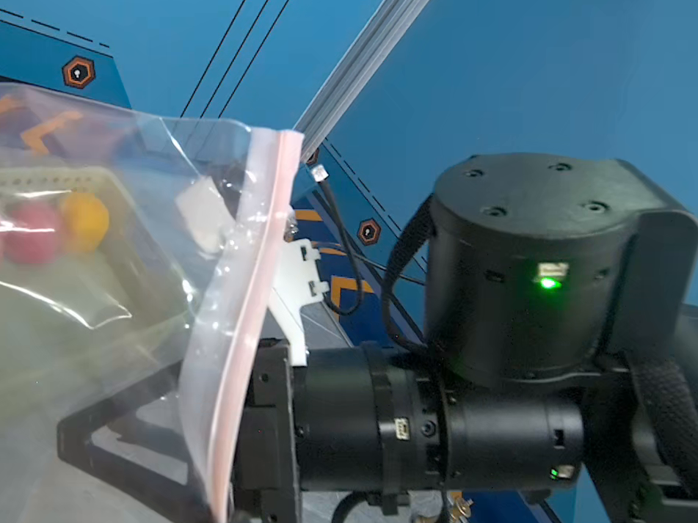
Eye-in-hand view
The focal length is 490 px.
quick q: the point at 387,147 under 200cm from the cam?
A: No
B: Yes
Answer: B
What is the distance between the point at 340,470 and the point at 388,412, measured point to point?
A: 5.1cm
B: 1.6cm
C: 0.9cm
D: 2.9cm
Answer: D
How far away does the point at 605,336 sit from the point where this was shot?
A: 136.2cm
B: 18.8cm
C: 36.4cm
D: 70.4cm
Answer: B
Tell me the distance from the viewpoint to the point at 633,12.
A: 71.6cm
B: 33.4cm
Answer: A
Estimate the camera's range to the point at 481,380.
A: 4.0cm
B: 8.6cm
C: 18.8cm
Answer: C
